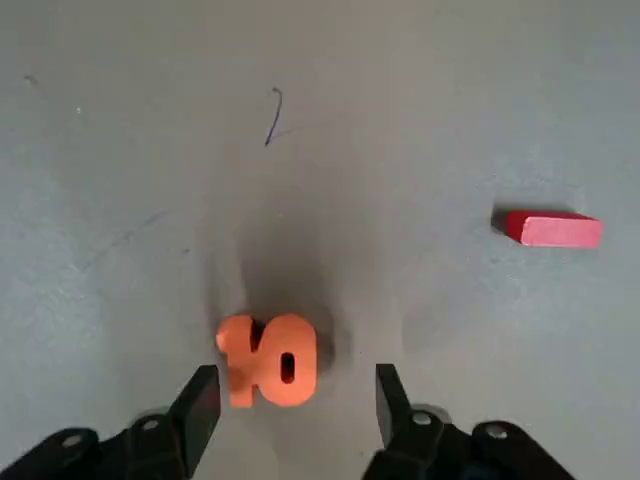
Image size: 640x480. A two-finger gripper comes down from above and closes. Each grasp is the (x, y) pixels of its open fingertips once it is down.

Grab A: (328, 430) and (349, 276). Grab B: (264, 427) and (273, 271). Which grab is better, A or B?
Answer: B

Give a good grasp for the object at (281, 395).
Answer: [[194, 354], [342, 353]]

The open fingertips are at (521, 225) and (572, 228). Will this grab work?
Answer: No

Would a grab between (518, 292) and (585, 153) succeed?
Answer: Yes

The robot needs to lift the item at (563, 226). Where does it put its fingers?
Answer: [[539, 267], [554, 185]]

